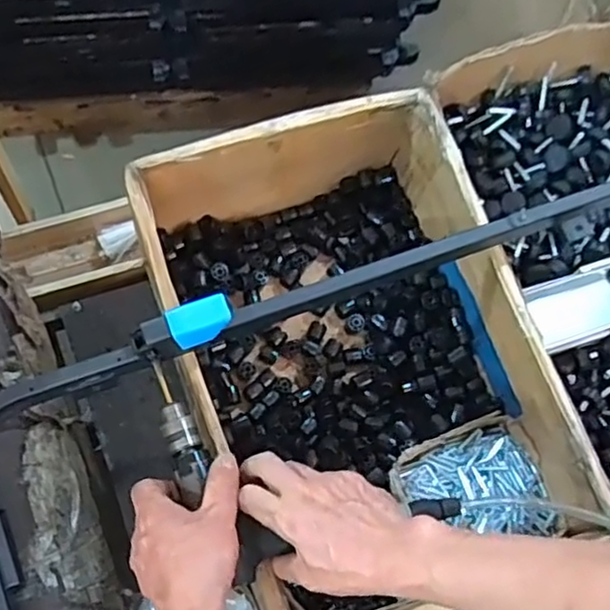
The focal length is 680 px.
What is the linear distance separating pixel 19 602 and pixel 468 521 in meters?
0.465

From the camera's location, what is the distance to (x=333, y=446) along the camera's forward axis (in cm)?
75.2

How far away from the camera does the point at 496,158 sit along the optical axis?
0.929m

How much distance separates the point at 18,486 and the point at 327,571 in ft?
0.929

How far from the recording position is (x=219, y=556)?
49.4cm

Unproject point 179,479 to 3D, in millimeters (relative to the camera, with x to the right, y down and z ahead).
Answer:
(-109, 153, 558)

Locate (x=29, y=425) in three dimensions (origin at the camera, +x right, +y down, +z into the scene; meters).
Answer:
(-0.253, 0.113, 0.589)

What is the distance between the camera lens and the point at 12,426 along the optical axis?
57.9 cm

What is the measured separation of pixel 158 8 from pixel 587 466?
1.209 m

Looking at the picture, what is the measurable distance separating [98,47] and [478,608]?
1486 mm

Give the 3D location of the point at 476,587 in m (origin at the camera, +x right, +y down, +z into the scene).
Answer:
(0.119, 0.199, 0.452)

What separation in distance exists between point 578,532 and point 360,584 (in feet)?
1.041

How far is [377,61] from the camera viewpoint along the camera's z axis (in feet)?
5.500

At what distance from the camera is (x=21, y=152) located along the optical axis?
1.742m

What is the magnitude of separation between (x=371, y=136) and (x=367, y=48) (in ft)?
2.859

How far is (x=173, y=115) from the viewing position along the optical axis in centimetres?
172.4

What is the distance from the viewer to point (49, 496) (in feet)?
1.853

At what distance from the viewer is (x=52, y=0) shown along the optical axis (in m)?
1.452
